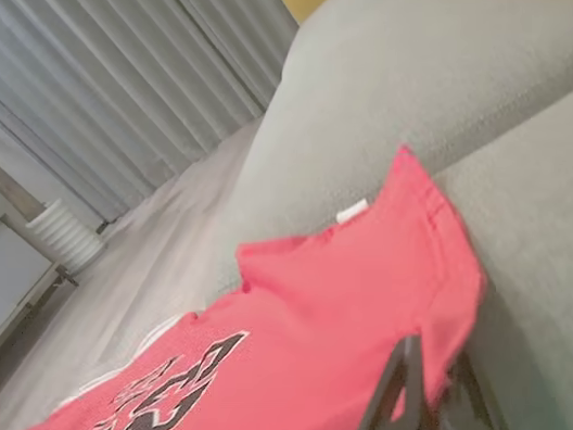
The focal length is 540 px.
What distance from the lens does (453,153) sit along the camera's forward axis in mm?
508

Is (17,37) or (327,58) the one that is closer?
(327,58)

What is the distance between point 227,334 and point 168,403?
0.148 ft

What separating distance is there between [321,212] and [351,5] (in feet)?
4.200

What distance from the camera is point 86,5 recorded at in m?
3.678

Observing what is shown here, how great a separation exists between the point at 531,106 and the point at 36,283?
2.864 m

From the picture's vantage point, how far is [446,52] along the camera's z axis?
2.102 ft

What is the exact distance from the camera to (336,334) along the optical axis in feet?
0.703

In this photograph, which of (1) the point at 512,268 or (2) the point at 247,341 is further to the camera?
(2) the point at 247,341

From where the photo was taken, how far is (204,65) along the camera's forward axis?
3.732 metres

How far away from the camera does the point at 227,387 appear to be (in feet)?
0.764

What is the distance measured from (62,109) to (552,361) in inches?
162.07

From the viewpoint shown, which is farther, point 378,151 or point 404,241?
point 378,151

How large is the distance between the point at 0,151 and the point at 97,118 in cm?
58.5

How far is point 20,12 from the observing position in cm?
373.9

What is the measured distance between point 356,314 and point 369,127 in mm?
412

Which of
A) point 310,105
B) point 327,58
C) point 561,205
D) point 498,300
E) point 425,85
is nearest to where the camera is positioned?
point 498,300

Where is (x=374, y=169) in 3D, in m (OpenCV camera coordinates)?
(0.089, -0.046, 0.551)

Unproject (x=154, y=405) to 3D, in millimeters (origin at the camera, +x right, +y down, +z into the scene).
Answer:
(-61, 90, 263)

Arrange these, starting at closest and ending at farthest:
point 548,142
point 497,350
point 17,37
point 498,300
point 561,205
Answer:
point 497,350 → point 498,300 → point 561,205 → point 548,142 → point 17,37

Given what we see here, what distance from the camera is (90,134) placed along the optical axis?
3.998 m

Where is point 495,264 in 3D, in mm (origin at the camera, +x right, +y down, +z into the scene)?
(90, 20, 222)

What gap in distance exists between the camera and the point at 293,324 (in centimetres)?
24.6
